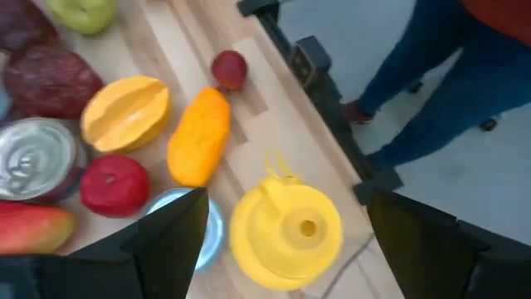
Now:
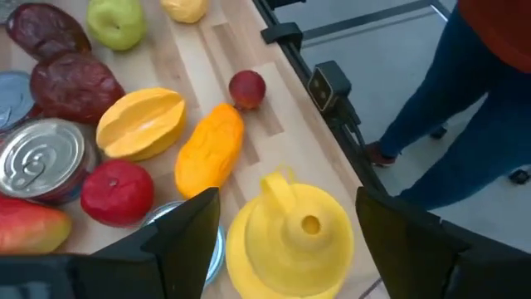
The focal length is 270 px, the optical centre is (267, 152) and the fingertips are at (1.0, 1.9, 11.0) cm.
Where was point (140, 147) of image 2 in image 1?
[130, 140]
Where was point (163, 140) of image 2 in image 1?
[151, 130]
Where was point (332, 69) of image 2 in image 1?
[312, 45]
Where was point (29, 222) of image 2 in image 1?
[33, 222]
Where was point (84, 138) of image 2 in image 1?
[71, 135]
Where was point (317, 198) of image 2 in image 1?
[311, 200]
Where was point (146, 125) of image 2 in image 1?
[132, 117]
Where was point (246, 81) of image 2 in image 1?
[228, 63]
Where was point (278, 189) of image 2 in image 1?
[274, 191]
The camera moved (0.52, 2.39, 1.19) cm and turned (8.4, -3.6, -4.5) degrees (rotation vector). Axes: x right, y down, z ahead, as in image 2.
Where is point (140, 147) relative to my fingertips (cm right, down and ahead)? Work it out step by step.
In image 1: (130, 140)
Lens distortion: small
Without the rotation = (130, 140) rotated by (-8.4, 3.6, 4.5) degrees = (150, 170)
Parallax in y = 170 − 147 = 23 px
Pixels from centre = 170 − 152 = 18 px
Depth = (focal length × move down − pixels from centre × move ahead) / parallax = (270 × 2.39 − 18 × 1.19) / 23 = (645.3 − 21.42) / 23 = 623.88 / 23 = 27.1 cm
Right of the camera = (x − centre x) × depth / focal length = (140 − 267) × 27.1 / 270 = -12.7 cm
Down from the camera = (y − centre y) × depth / focal length = (147 − 152) × 27.1 / 270 = -0.5 cm
Offset = (right, down, depth) − fingertips = (-12.7, -0.5, 27.1) − (1.0, 1.9, 11.0) = (-13.7, -2.4, 16.1) cm
Between the fingers? no
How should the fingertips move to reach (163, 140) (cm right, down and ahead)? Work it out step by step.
In image 1: (151, 130)
Lens distortion: small
Without the rotation = (151, 130) rotated by (-8.4, 3.6, 4.5) degrees = (171, 162)
Parallax in y = 162 − 140 = 22 px
Pixels from centre = 162 − 152 = 10 px
Depth = (focal length × move down − pixels from centre × move ahead) / parallax = (270 × 2.39 − 10 × 1.19) / 22 = (645.3 − 11.9) / 22 = 633.4 / 22 = 28.8 cm
Right of the camera = (x − centre x) × depth / focal length = (163 − 267) × 28.8 / 270 = -11.1 cm
Down from the camera = (y − centre y) × depth / focal length = (140 − 152) × 28.8 / 270 = -1.3 cm
Offset = (right, down, depth) − fingertips = (-11.1, -1.3, 28.8) − (1.0, 1.9, 11.0) = (-12.1, -3.2, 17.8) cm
Between the fingers? no
